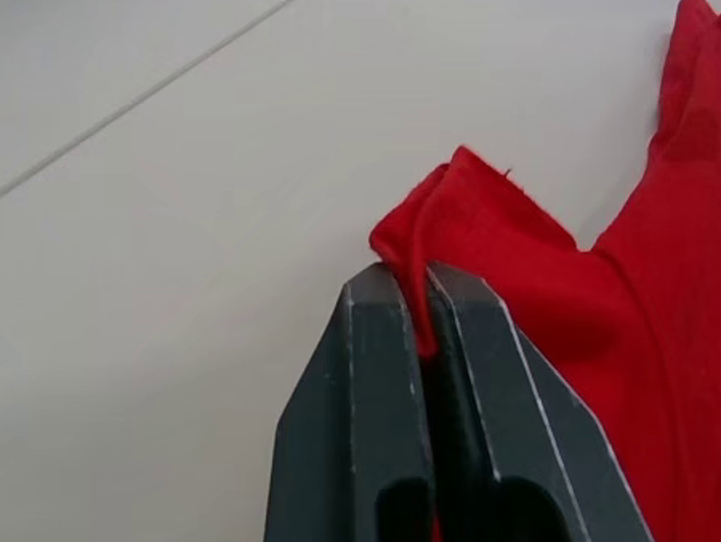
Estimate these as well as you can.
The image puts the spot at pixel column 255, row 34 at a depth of 304 mm.
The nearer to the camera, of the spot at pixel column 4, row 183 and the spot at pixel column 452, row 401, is the spot at pixel column 452, row 401.
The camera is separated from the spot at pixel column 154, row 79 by 263 mm.
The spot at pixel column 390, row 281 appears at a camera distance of 84 mm.
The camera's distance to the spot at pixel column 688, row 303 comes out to 152 mm.
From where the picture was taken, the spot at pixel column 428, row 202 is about 115 mm away.
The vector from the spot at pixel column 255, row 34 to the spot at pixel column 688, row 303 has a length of 235 mm.
